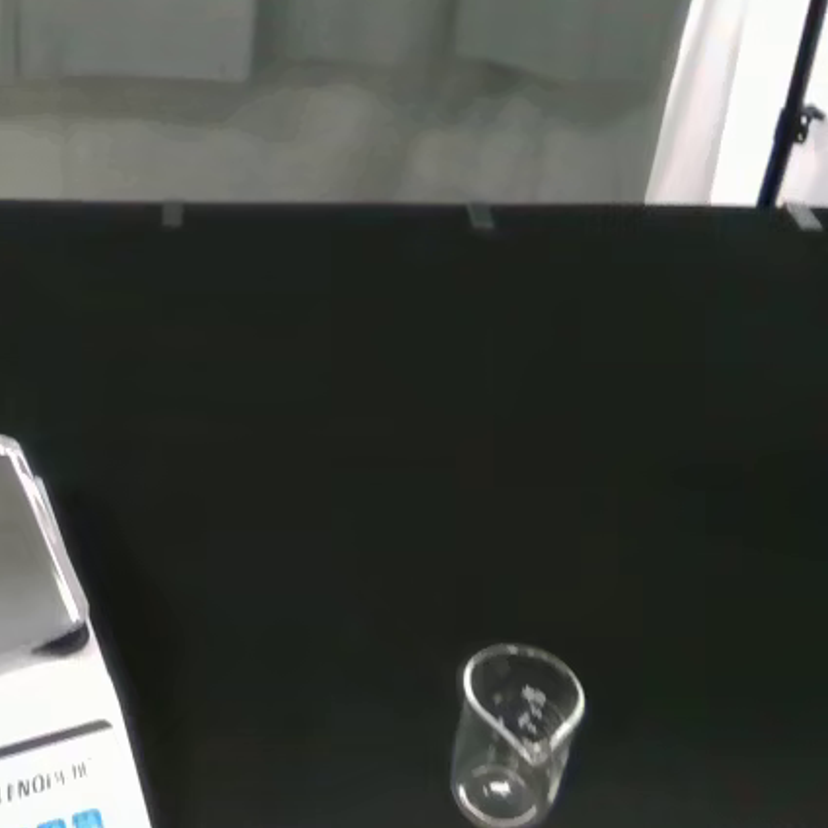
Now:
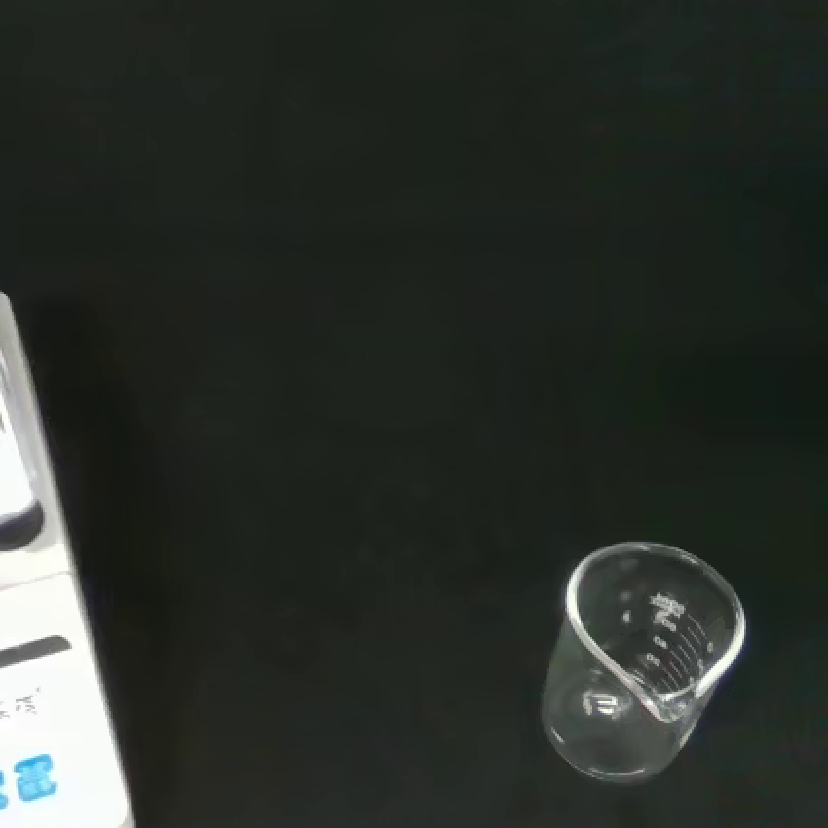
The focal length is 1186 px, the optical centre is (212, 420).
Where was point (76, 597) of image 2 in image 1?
[115, 689]
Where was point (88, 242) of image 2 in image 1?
[94, 444]
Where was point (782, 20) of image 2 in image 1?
[609, 294]
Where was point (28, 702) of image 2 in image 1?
[81, 768]
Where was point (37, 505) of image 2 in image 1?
[84, 624]
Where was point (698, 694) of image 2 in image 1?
[556, 741]
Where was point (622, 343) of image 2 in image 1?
[500, 524]
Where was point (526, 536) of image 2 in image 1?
[437, 661]
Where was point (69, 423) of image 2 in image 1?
[87, 578]
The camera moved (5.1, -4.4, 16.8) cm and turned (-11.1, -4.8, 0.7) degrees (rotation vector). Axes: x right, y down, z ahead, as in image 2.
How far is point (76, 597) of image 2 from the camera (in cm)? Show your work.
Match in image 1: (115, 689)
Lens distortion: small
Without the rotation = (115, 689) rotated by (11.1, 4.8, -0.7) degrees = (218, 455)
Disparity in x = 218 - 76 = 142 px
Pixels from centre = 218 - 212 = 6 px
Depth = (focal length × move right - pixels from centre × move ahead) / disparity = (1186 × 5.1 - 6 × 16.8) / 142 = (6048.6 - 100.8) / 142 = 5947.8 / 142 = 41.9 cm
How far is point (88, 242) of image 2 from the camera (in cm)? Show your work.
Match in image 1: (94, 444)
Lens distortion: small
Without the rotation = (94, 444) rotated by (11.1, 4.8, -0.7) degrees = (192, 213)
Disparity in x = 192 - 88 = 104 px
Pixels from centre = 192 - 212 = -20 px
Depth = (focal length × move right - pixels from centre × move ahead) / disparity = (1186 × 5.1 - (-20) × 16.8) / 104 = (6048.6 - (-336)) / 104 = 6384.6 / 104 = 61.4 cm
